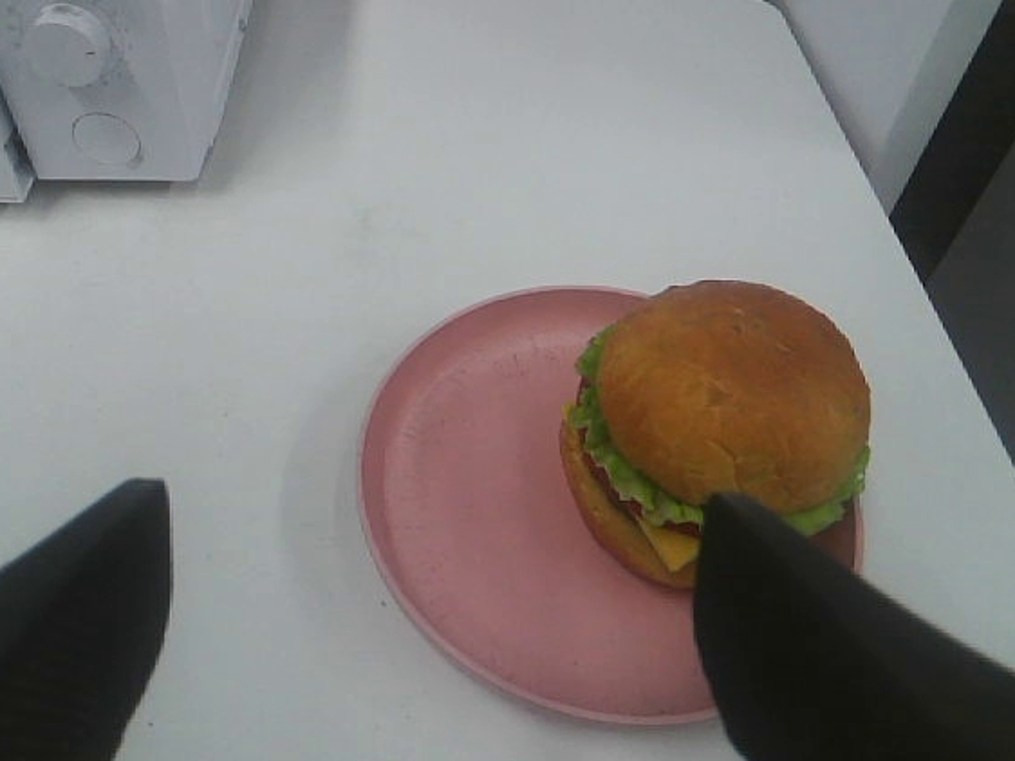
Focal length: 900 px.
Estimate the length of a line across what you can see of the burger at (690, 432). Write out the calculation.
Actual span ≈ 12.0 cm
Edges: (570, 483), (856, 363)
Apparent span = √((856 − 570)² + (483 − 363)²) = 310 px
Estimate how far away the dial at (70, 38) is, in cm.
43.3
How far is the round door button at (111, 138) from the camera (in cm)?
47.1
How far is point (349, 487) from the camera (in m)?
0.397
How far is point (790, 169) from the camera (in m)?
0.549
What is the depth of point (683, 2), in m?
0.678
